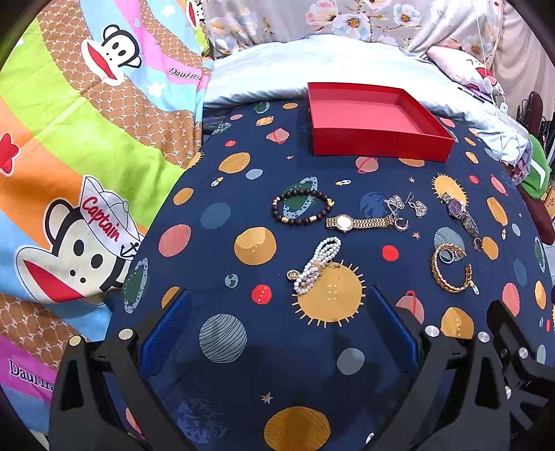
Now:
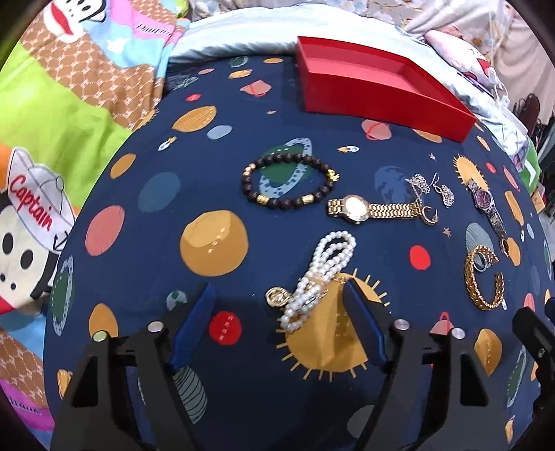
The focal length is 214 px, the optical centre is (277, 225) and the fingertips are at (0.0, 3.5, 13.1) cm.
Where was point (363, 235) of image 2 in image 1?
[348, 239]
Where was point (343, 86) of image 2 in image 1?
[341, 135]
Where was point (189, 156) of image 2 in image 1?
[234, 192]
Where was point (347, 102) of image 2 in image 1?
[344, 145]
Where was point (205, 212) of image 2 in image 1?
[249, 228]
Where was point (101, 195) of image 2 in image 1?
[168, 216]
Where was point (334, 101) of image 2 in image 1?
[335, 146]
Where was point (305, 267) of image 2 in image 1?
[310, 258]
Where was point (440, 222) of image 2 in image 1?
[411, 228]
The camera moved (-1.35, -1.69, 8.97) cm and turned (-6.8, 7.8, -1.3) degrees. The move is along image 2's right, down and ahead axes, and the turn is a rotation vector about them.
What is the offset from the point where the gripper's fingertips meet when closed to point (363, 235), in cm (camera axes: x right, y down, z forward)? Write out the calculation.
Match in image 1: (348, 239)
Lens distortion: small
Without the rotation = (348, 239) rotated by (6.8, -7.8, 1.3) degrees = (317, 215)
Parallax in x = 317 - 363 = -46 px
Pixels from centre = 317 - 277 = 40 px
Depth = (focal length · move right - pixels from centre · move ahead) / parallax = (214 · (-1.35) - 40 · 8.97) / (-46) = (-288.9 - 358.8) / (-46) = -647.7 / (-46) = 14.1 cm
Right of the camera ≈ 6.0 cm
Down from the camera ≈ 0.7 cm
Offset = (right, down, depth) - fingertips = (6.0, 0.7, 14.1) - (0.0, 3.5, 13.1) = (6.0, -2.8, 1.0) cm
Between the fingers? no
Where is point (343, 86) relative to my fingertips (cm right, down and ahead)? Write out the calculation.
Match in image 1: (341, 135)
Lens distortion: too large to triangulate
Depth by eye ≈ 17.5 cm
Right of the camera ≈ 6.6 cm
Down from the camera ≈ -14.0 cm
Offset = (right, down, depth) - fingertips = (6.6, -14.0, 17.5) - (0.0, 3.5, 13.1) = (6.6, -17.5, 4.4) cm
Between the fingers? no
